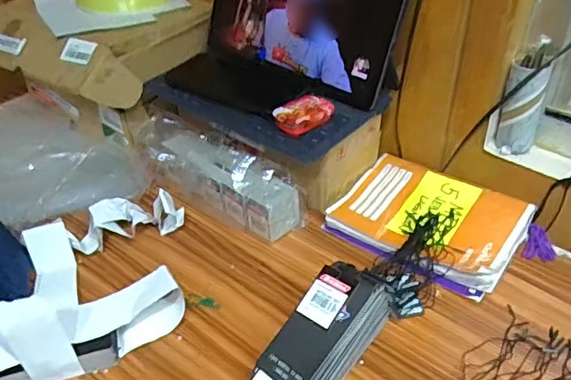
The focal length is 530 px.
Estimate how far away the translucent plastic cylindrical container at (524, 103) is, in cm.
59.6
